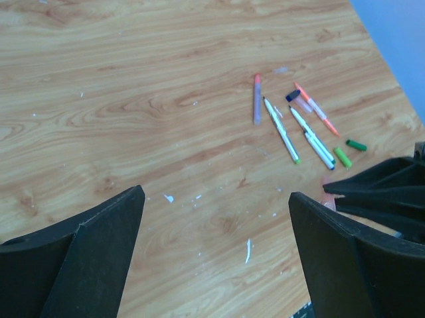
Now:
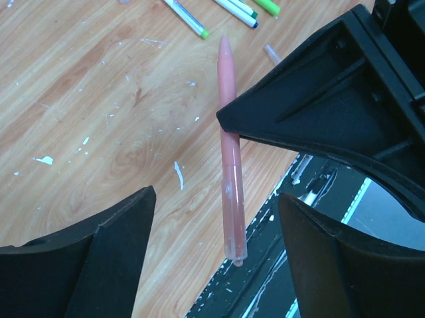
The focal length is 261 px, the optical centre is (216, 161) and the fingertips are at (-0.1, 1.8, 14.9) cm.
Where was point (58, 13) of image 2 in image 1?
[217, 116]
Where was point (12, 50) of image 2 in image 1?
[183, 126]
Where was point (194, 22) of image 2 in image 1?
[294, 151]
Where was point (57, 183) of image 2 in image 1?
[168, 217]
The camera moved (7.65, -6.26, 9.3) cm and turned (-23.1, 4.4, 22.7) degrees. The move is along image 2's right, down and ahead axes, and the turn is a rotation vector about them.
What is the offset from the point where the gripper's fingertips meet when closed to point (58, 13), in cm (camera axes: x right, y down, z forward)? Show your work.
In image 1: (217, 116)
Lens distortion: small
Corrected for the turn = (217, 116) rotated by (23.1, -4.4, -22.7) degrees = (152, 3)
Disparity in x = 152 - 58 = 94 px
Pixels from centre = 152 - 216 = -64 px
Depth = (focal length * move right - pixels from centre * move ahead) / disparity = (261 * 7.65 - (-64) * 9.3) / 94 = (1996.65 - (-595.2)) / 94 = 2591.85 / 94 = 27.6 cm
Right of the camera ≈ -17.0 cm
Down from the camera ≈ -15.9 cm
From the fingertips = (right, down, depth) - fingertips = (-17.0, -15.9, 27.6) - (-0.1, 1.8, 14.9) = (-16.9, -17.7, 12.7) cm
Between the fingers? no
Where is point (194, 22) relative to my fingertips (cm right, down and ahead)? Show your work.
In image 1: (294, 151)
Lens distortion: small
Corrected for the turn = (294, 151) rotated by (23.1, -4.4, -22.7) degrees = (248, 12)
Disparity in x = 248 - 194 = 54 px
Pixels from centre = 248 - 216 = 32 px
Depth = (focal length * move right - pixels from centre * move ahead) / disparity = (261 * 7.65 - 32 * 9.3) / 54 = (1996.65 - 297.6) / 54 = 1699.05 / 54 = 31.5 cm
Right of the camera ≈ -2.7 cm
Down from the camera ≈ -17.1 cm
From the fingertips = (right, down, depth) - fingertips = (-2.7, -17.1, 31.5) - (-0.1, 1.8, 14.9) = (-2.6, -18.9, 16.6) cm
Between the fingers? no
